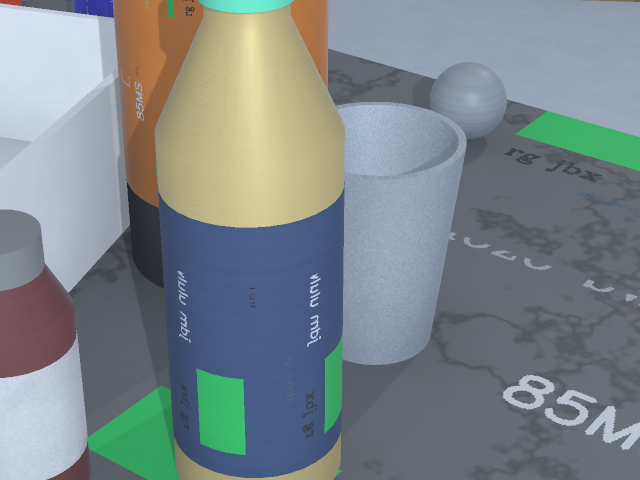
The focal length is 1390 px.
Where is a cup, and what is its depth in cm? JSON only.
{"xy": [395, 225], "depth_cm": 51.1}
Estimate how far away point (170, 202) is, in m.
0.43
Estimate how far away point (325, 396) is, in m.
0.47
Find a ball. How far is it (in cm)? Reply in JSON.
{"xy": [470, 98], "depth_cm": 70.1}
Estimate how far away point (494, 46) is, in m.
2.84
